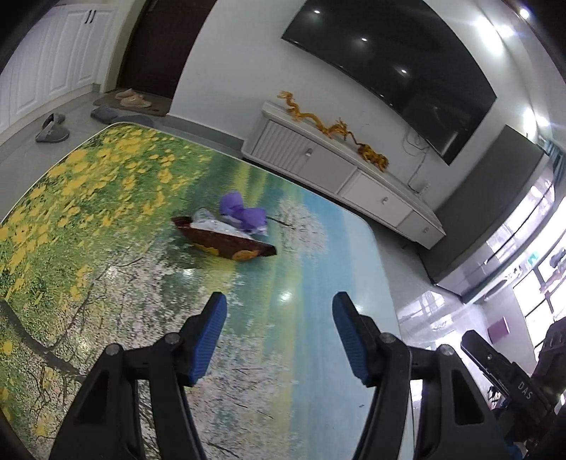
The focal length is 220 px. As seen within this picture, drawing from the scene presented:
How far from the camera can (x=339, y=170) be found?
1205 millimetres

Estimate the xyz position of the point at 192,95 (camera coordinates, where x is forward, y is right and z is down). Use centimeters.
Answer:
(110.6, -57.1, -93.3)

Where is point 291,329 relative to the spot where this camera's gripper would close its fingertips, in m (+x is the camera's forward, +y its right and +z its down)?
(0.082, 0.012, 0.059)

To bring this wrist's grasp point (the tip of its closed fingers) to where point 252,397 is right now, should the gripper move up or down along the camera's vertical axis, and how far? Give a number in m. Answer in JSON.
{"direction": "down", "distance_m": 0.100}

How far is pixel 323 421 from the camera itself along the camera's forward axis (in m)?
0.152

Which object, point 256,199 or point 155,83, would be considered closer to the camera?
point 256,199

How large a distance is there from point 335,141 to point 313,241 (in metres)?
1.093

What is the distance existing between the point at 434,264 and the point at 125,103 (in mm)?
2993

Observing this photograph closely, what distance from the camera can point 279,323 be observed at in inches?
8.29

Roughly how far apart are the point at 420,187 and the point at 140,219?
2.016m

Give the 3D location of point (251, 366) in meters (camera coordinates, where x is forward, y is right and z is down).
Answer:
(0.168, -0.025, 0.113)

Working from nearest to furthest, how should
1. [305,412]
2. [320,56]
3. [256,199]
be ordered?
[305,412]
[256,199]
[320,56]

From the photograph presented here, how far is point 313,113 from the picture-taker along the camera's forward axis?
47.40 inches

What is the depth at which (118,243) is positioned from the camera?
17.6 centimetres

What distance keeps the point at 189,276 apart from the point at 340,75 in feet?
4.572

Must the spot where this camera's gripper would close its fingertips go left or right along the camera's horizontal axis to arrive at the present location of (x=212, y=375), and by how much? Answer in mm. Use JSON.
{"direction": "left", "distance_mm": 55}

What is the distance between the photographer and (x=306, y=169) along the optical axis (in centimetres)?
120.0

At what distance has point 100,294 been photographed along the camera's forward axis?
0.451ft

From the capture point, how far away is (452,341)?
1252 millimetres

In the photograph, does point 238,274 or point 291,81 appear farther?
point 291,81

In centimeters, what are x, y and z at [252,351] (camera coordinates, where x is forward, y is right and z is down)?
(17.8, -2.5, 10.2)

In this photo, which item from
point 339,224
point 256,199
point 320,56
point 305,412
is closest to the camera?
point 305,412

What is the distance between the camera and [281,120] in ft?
3.234

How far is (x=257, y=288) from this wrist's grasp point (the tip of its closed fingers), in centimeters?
10.1

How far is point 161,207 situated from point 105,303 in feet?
0.437

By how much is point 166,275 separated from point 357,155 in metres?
1.360
